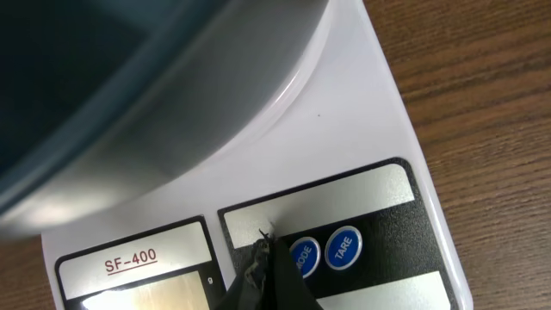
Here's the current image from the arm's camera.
measured depth of the spot at pixel (334, 203): 9.5 centimetres
the spot at pixel (90, 279) camera distance: 11.1 centimetres
more distant: the spot at pixel (412, 257) or the spot at pixel (471, 79): the spot at pixel (471, 79)
